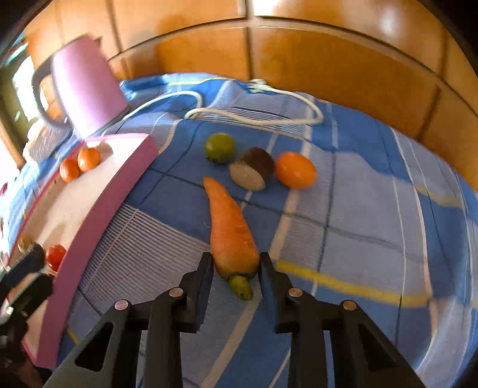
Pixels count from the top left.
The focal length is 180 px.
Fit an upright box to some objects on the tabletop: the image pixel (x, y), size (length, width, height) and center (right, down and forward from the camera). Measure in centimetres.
brown cut vegetable: [251, 172], [3.7, 2.9, 3.0], [1.4, -2.1, 17.1] cm

